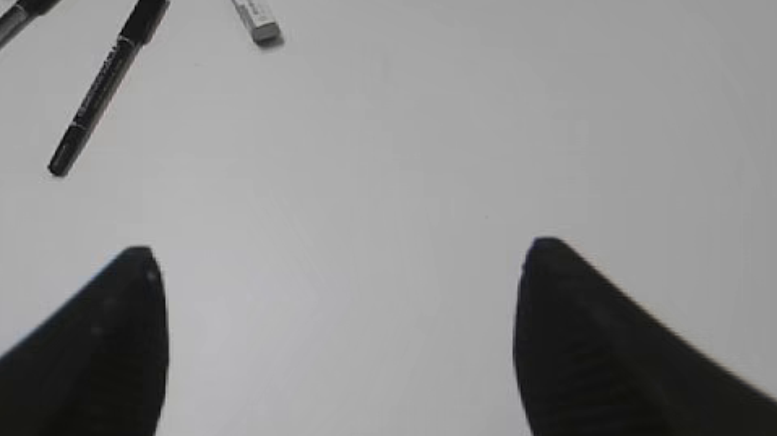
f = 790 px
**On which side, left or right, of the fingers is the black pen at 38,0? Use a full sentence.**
Aligning the TCP with the black pen at 38,0 requires a shift to the left.

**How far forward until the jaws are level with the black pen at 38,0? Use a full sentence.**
The gripper's remaining advance to be level with the black pen at 38,0 is 14.5 in.

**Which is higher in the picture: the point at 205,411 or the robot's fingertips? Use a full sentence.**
In the picture, the robot's fingertips appear higher than the point at 205,411.

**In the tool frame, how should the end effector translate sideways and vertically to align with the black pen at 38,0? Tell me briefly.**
Go 6.9 in to the left and 1.8 in down.

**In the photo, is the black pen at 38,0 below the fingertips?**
No.

